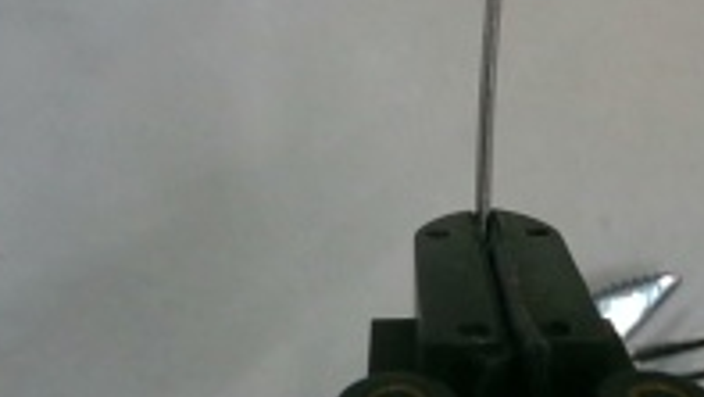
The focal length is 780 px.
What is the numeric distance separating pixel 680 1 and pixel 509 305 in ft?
0.41

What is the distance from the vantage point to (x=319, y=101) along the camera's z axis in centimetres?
15.7

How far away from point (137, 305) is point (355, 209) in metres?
0.04

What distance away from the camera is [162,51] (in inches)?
6.04

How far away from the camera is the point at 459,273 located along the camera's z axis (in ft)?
0.31

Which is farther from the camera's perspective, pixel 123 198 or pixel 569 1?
pixel 569 1

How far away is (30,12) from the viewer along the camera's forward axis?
15.1cm

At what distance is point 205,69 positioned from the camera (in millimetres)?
154

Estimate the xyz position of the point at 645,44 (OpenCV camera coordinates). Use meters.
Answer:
(0.068, -0.035, 0.175)

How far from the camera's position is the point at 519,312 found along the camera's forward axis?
84 mm

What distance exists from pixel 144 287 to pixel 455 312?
0.07m

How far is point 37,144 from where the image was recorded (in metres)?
0.14

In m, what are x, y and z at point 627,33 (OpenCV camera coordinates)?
(0.064, -0.038, 0.175)

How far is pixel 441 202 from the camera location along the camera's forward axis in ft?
0.51

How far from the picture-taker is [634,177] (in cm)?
16.6

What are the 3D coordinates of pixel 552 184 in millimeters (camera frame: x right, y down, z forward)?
(43, -3, 162)

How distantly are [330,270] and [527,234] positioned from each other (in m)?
0.05

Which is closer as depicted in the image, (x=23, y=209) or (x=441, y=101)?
(x=23, y=209)

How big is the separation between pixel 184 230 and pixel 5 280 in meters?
0.03
